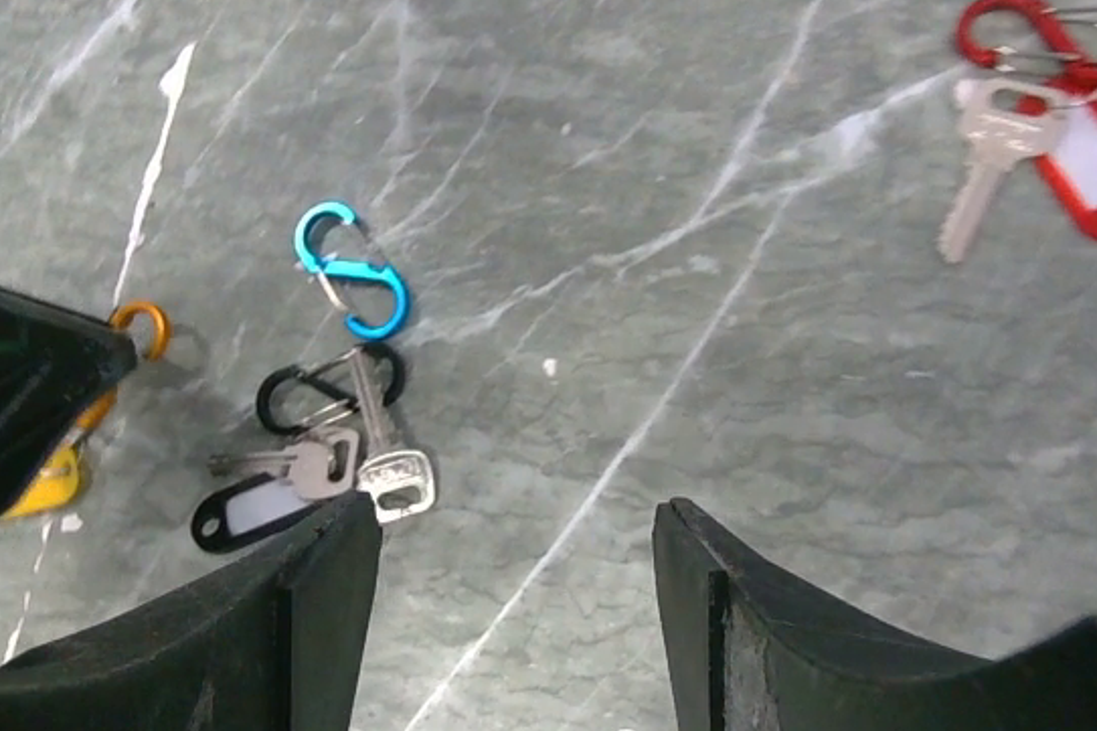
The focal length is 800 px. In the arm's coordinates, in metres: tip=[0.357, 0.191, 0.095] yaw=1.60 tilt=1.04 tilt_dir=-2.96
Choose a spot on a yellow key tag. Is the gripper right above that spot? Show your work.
Yellow key tag: pixel (55, 484)
Where the gripper would land: (610, 509)
Offset right in the picture: about -0.192 m
Offset up in the picture: about 0.008 m
Picture right, in the arm's axes = (cos(yaw), sin(yaw)) = (cos(1.60), sin(1.60)) = (-0.029, 1.000)
Picture up, in the arm's axes = (-sin(yaw), cos(yaw)) = (-1.000, -0.029)
Move = offset right * picture right + offset up * picture up = -0.192 * (-0.029, 1.000) + 0.008 * (-1.000, -0.029) = (-0.002, -0.192) m
New position = tip + move = (0.357, 0.191) + (-0.002, -0.192) = (0.355, -0.001) m
Length of the move = sqrt((-0.002)^2 + (-0.192)^2) = 0.192 m
Lined up (within 0.02 m)? 0.192 >= 0.02, so no
